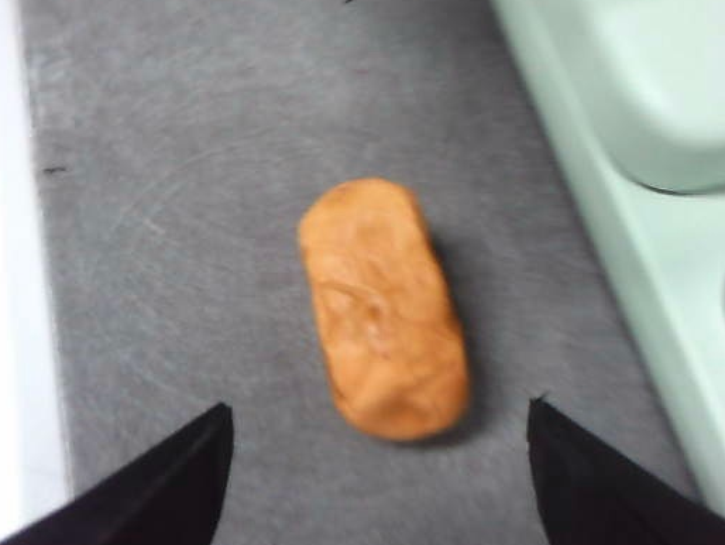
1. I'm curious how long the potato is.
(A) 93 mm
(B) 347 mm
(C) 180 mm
A
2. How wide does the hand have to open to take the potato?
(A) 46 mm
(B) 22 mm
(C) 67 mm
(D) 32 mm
A
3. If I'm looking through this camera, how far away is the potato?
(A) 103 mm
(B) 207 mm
B
